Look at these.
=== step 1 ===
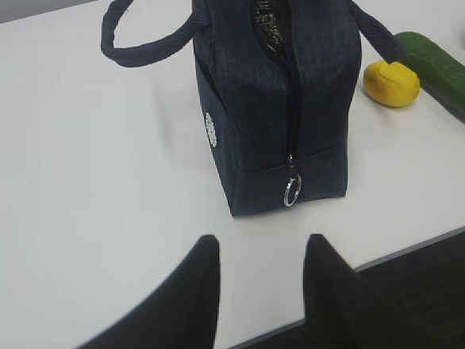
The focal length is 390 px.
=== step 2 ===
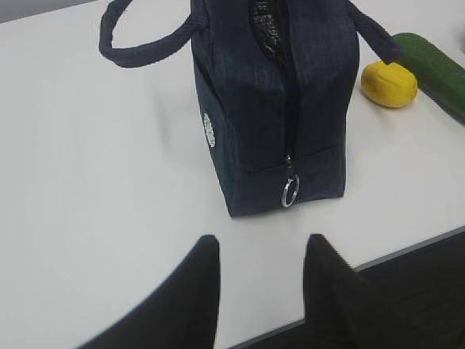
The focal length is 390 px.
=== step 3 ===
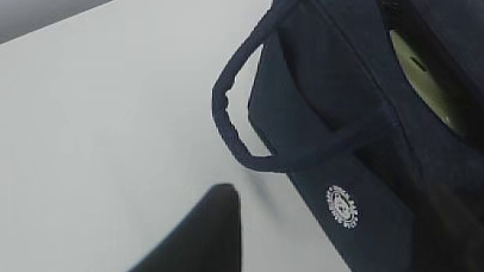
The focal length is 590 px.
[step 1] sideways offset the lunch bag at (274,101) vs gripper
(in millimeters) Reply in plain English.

10 mm right, approximately.

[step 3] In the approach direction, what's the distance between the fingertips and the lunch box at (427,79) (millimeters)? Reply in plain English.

Approximately 270 mm.

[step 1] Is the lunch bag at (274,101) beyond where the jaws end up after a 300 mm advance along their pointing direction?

nope

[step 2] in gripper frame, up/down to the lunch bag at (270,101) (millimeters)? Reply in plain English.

Estimate: 16 mm up.

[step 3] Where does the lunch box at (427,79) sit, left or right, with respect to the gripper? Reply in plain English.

Looks like right.

